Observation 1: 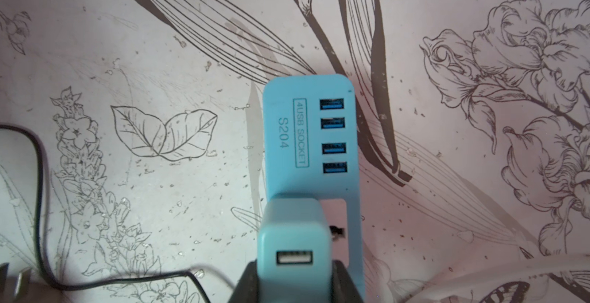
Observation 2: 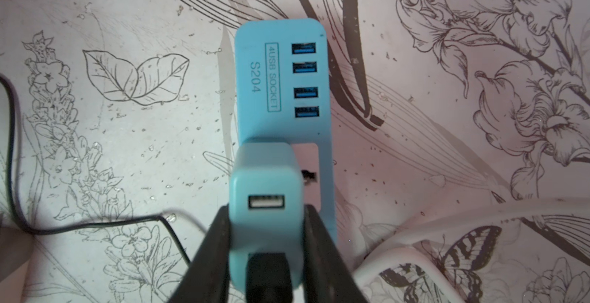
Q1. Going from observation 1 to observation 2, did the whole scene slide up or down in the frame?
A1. up

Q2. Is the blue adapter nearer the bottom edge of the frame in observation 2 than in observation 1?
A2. no

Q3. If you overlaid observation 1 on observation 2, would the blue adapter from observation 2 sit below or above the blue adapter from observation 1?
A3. above

